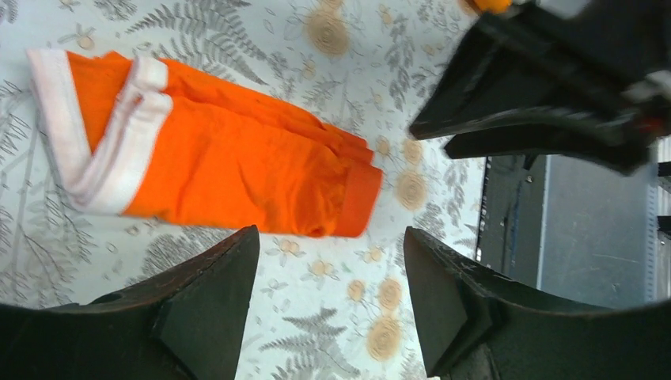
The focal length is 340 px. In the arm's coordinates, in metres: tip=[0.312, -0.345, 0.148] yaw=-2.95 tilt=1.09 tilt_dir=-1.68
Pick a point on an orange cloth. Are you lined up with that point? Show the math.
Orange cloth: at (213, 156)
Where the gripper would land, going straight down: (250, 238)
Gap right in the picture ≈ -0.034 m
Gap up in the picture ≈ 0.056 m
Picture right, in the arm's axes = (cos(yaw), sin(yaw)) = (cos(-2.95), sin(-2.95)) = (-0.982, -0.190)
Picture up, in the arm's axes = (-sin(yaw), cos(yaw)) = (0.190, -0.982)
Move = gap right * picture right + gap up * picture up = -0.034 * (-0.982, -0.190) + 0.056 * (0.190, -0.982) = (0.044, -0.049) m
Target = tip + move = (0.312, -0.345) + (0.044, -0.049) = (0.356, -0.394) m
Length of the move = sqrt(0.044^2 + (-0.049)^2) = 0.066 m
Lined up (within 0.02 m)? 0.066 >= 0.02, so no
